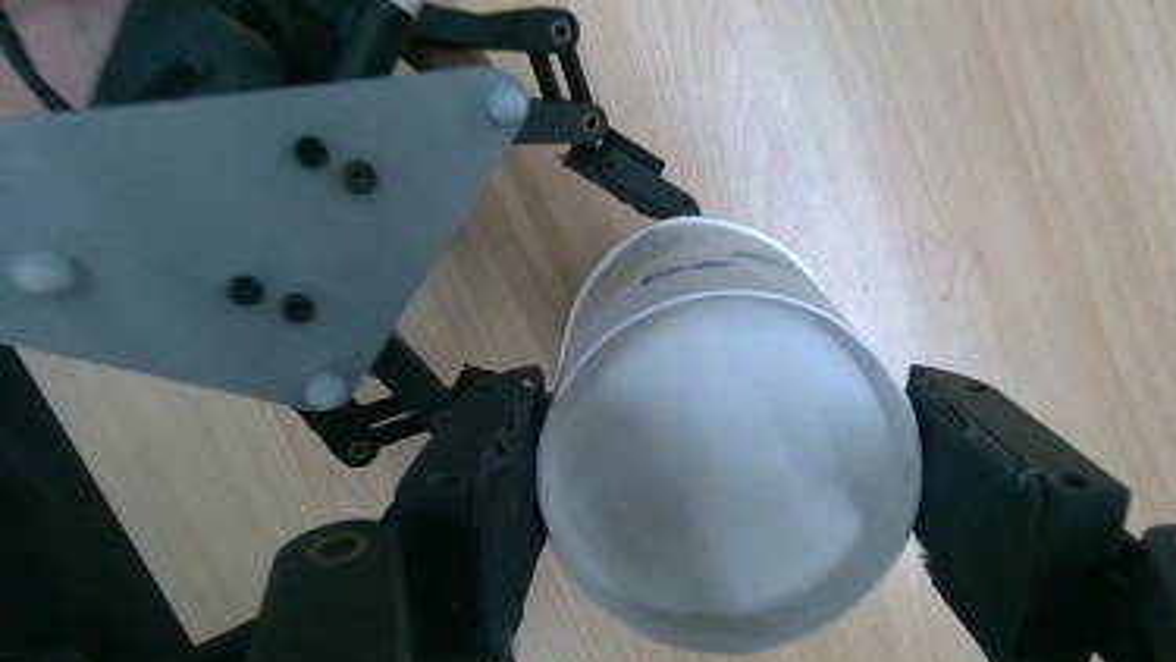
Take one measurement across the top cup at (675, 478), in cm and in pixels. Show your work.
Actual span ≈ 5.0 cm
Opposite edges: (568, 573), (850, 324)
Span in the image = √((850 − 568)² + (573 − 324)²) = 376 px
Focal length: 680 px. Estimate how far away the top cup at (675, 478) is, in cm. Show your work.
Depth = focal length × actual span ÷ span in the image = 680 × 5.0 ÷ 376 = 9.0 cm
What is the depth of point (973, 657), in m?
0.332
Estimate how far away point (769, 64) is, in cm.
27.9
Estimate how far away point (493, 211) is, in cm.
28.7
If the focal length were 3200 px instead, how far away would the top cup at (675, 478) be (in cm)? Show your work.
Depth = focal length × actual span ÷ span in the image = 3200 × 5.0 ÷ 376 = 42.6 cm
